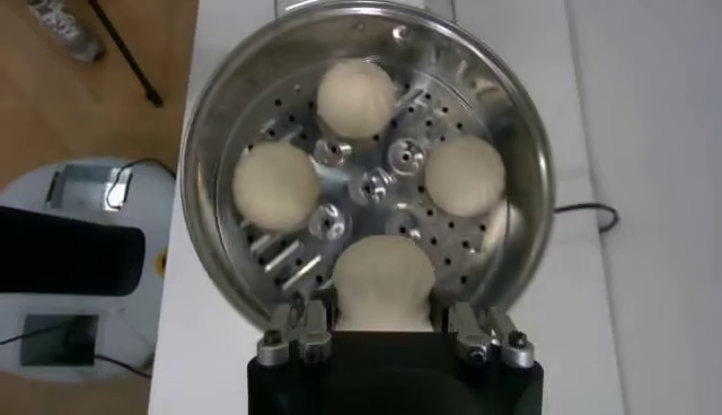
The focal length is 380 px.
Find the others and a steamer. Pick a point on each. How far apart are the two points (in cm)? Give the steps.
Others: pixel (276, 186), depth: about 30.6 cm
Steamer: pixel (210, 103), depth: about 29.4 cm
Offset across the image: about 8.2 cm
Depth offset = 30.6 - 29.4 = 1.2 cm
Distance = sqrt(offset across the image^2 + depth offset^2) = sqrt(8.2^2 + 1.2^2) = 8.3 cm
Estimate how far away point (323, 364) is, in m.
0.142
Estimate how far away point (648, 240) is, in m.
0.513
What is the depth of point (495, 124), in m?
0.353
